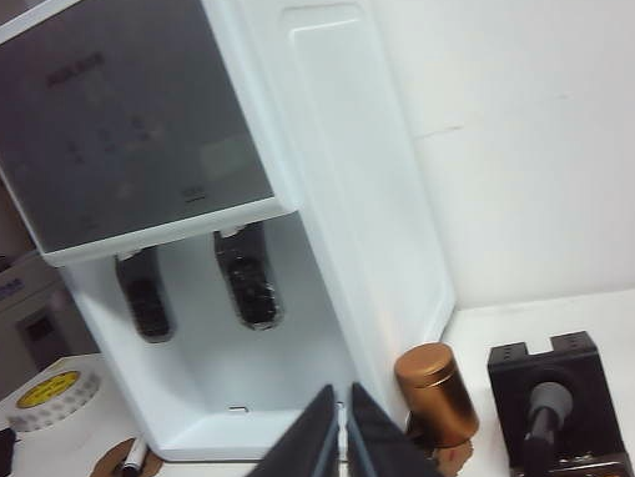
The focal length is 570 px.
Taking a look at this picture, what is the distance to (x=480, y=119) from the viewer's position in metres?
0.55

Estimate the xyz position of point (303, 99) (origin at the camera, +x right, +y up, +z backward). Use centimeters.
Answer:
(-0.9, 9.4, -38.7)

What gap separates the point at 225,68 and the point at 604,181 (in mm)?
373

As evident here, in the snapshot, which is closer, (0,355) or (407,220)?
(407,220)

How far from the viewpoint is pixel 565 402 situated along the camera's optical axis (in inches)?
13.09

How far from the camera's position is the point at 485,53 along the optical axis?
0.53 meters

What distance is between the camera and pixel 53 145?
0.42 m

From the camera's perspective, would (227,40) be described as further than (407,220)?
No

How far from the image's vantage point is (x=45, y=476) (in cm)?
59.3

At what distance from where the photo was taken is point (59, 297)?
1709 mm

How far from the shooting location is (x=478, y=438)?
0.42 metres

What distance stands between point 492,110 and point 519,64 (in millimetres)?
47

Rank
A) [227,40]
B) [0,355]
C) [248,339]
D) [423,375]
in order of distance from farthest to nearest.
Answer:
[0,355] → [248,339] → [423,375] → [227,40]

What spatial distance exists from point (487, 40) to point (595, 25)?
0.09 m

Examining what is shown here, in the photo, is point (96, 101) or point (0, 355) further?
point (0, 355)

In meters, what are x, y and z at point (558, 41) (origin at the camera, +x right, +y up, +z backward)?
(0.212, 0.173, -0.500)

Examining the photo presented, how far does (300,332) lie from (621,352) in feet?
0.87

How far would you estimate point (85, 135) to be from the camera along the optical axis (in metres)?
0.40

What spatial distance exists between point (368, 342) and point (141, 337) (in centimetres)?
19.4

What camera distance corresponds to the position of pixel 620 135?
50.8cm

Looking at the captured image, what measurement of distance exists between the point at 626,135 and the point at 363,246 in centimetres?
27.2

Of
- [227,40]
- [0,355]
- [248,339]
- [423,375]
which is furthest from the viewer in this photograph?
[0,355]

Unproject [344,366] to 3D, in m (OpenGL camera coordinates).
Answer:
(0.023, -0.106, -0.468)
